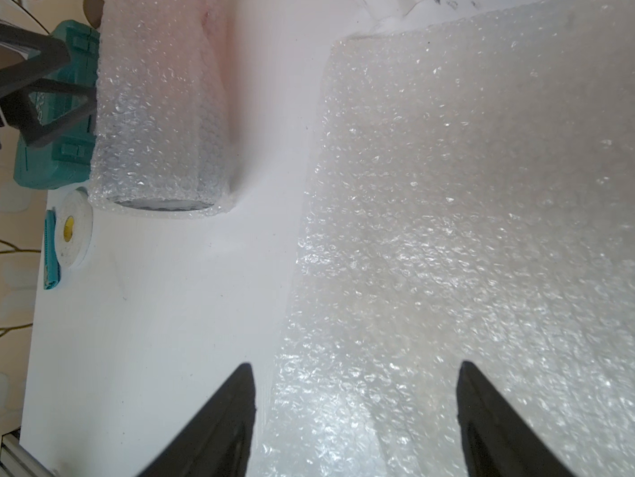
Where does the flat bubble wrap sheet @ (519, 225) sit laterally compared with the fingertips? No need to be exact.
right by 10 cm

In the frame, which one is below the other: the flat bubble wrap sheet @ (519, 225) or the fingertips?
the fingertips

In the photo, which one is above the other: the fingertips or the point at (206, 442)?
the fingertips

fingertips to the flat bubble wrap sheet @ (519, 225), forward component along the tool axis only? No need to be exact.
10 cm

